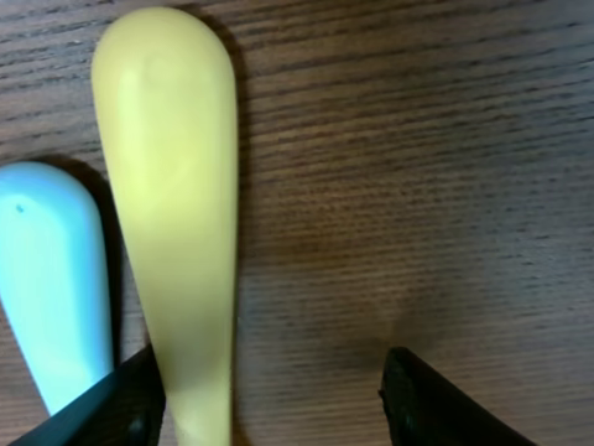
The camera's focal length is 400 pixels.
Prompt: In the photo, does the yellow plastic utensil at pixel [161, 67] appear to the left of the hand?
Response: yes

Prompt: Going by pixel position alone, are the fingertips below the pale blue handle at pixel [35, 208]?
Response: yes

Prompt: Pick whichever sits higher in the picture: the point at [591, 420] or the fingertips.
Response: the fingertips

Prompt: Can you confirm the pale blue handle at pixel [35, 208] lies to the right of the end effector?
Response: no

